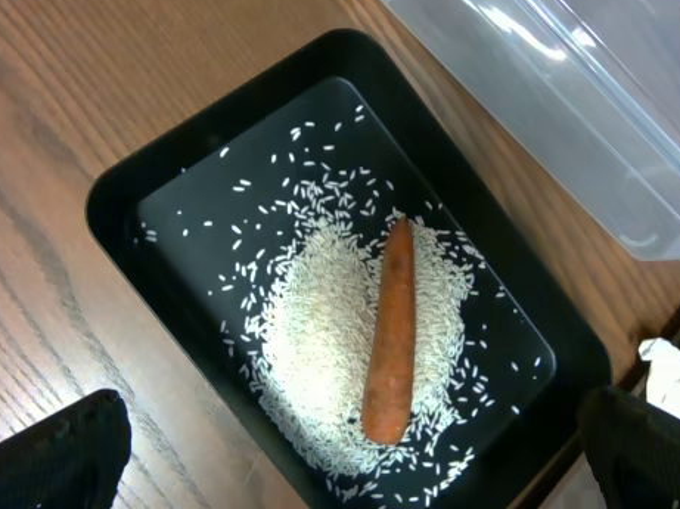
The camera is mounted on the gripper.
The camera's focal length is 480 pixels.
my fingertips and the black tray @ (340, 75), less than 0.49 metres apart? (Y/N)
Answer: Y
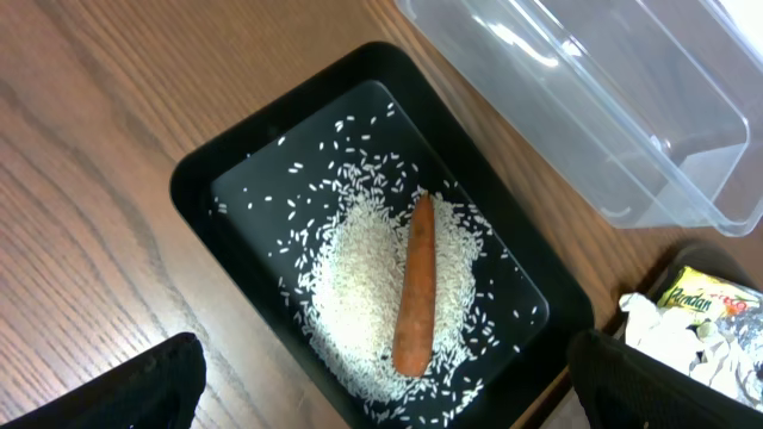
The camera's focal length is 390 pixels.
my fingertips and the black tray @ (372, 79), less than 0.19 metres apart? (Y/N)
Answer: N
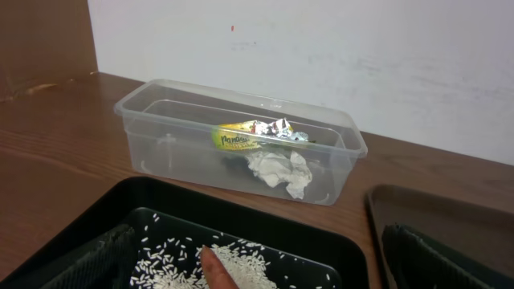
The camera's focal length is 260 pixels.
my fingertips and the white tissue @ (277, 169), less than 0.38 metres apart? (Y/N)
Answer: Y
